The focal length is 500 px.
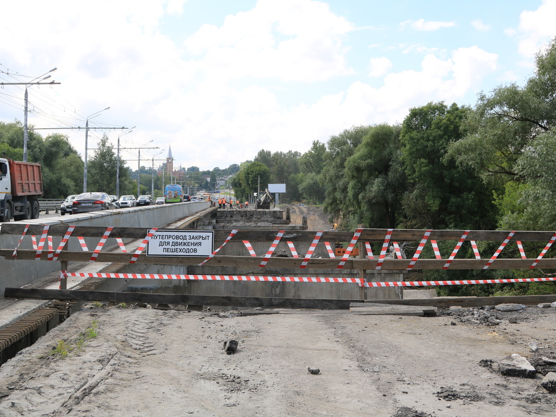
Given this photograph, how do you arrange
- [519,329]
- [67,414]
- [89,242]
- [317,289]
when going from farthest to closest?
[317,289] → [89,242] → [519,329] → [67,414]

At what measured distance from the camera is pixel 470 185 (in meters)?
40.4

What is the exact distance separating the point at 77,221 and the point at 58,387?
8774mm

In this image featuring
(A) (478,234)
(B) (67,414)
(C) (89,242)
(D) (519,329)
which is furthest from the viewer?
(C) (89,242)

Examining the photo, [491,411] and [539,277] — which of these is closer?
[491,411]

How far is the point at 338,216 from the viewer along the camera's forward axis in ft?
210

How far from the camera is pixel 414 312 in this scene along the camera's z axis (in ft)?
27.0

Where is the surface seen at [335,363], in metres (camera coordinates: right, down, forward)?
(0.64, 1.72, 5.52)

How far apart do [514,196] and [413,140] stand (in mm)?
11370

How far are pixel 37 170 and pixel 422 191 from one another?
1162 inches

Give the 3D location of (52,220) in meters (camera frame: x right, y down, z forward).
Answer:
(-5.22, 0.27, 11.60)

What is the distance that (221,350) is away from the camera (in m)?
6.05

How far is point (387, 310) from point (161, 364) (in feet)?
13.6

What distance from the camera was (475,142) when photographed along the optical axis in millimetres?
23559

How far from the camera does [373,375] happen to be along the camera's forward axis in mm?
5117

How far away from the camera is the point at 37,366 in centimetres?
522

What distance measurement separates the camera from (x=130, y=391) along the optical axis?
456 cm

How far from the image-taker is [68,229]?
8.16m

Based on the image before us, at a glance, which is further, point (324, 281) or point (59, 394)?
point (324, 281)

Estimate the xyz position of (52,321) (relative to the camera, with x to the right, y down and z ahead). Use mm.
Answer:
(-3372, 1691, 7506)

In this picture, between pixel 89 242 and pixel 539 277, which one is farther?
pixel 539 277

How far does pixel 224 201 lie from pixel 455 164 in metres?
41.9

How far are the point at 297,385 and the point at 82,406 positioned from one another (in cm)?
191
